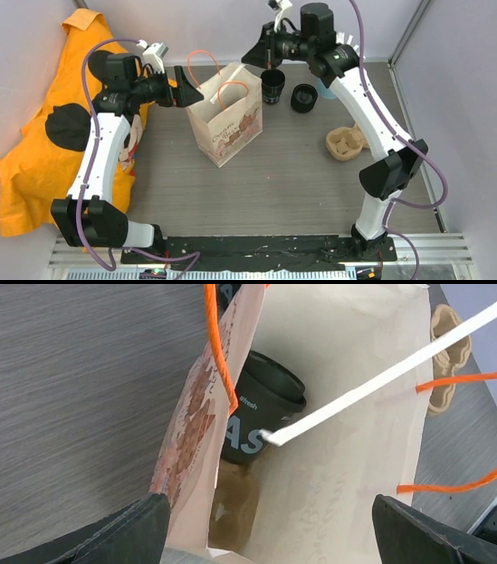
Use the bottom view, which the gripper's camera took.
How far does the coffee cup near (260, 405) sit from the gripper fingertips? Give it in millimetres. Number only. 197
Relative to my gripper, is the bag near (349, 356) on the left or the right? right
